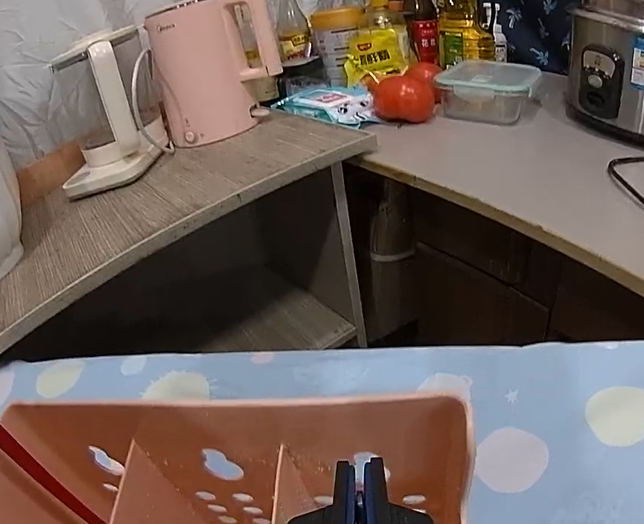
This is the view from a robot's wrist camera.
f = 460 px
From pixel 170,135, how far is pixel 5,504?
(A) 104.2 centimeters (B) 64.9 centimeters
(B) 64.9 centimeters
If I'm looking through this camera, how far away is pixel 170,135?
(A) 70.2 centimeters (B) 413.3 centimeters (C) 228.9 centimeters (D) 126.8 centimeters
(A) 70.2 centimeters
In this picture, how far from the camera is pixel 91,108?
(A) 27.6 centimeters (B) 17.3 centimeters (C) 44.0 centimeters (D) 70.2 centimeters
(D) 70.2 centimeters
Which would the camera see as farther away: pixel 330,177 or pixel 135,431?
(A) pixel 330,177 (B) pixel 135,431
(A) pixel 330,177
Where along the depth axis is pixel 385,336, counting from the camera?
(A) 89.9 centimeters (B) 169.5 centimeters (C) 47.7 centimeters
(A) 89.9 centimeters
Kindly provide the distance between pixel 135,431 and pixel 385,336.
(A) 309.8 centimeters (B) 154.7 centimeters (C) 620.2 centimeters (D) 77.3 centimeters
(D) 77.3 centimeters
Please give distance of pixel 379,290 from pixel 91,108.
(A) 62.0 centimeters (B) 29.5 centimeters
(A) 62.0 centimeters
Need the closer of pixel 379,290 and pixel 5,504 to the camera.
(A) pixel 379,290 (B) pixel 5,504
(B) pixel 5,504
